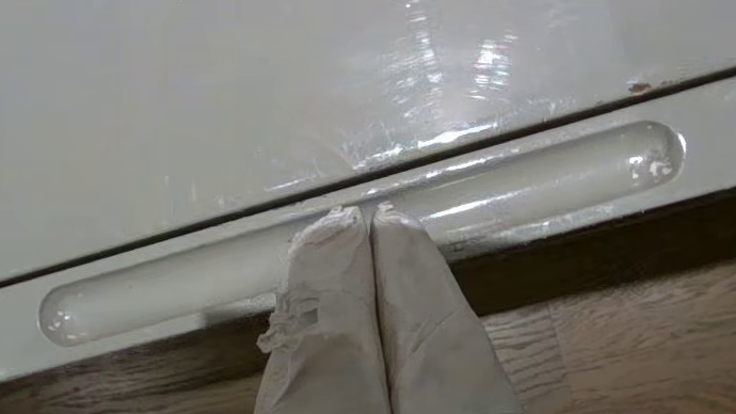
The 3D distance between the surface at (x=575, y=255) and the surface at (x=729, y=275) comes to 143 mm.
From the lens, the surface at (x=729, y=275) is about 672 mm away.
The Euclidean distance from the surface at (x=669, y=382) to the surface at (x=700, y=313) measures 72 mm.
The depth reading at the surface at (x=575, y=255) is 674 mm.
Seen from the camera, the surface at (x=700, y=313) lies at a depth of 670 mm.
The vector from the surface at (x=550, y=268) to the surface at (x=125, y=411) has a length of 464 mm.
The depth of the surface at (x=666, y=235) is 679 mm.
